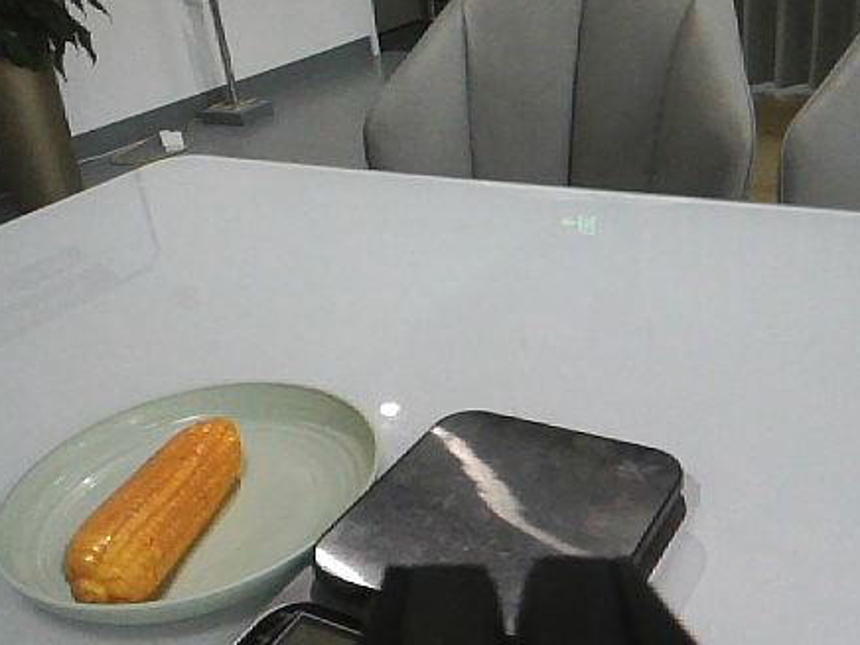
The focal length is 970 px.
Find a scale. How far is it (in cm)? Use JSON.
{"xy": [500, 492], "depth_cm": 45.8}
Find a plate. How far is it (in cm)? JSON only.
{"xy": [310, 450], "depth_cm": 55.9}
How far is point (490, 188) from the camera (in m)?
0.97
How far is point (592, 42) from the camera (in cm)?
121.4
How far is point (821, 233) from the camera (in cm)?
79.9
